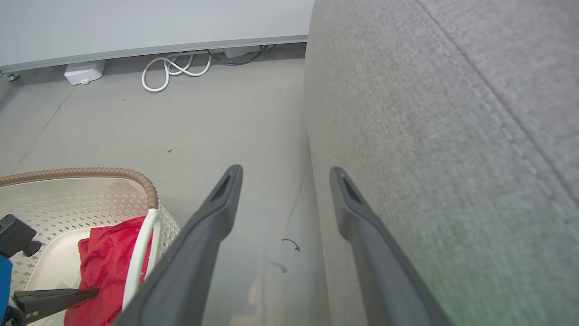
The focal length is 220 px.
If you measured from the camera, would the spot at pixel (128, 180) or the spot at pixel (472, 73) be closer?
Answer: The spot at pixel (472, 73).
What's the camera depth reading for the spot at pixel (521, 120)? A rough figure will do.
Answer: Around 3 inches.
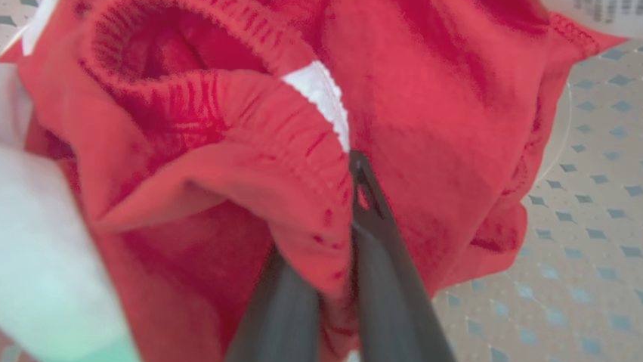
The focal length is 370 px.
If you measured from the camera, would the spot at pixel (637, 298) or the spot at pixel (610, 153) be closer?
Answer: The spot at pixel (637, 298).
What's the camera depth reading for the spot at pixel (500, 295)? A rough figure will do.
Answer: Around 6 inches.
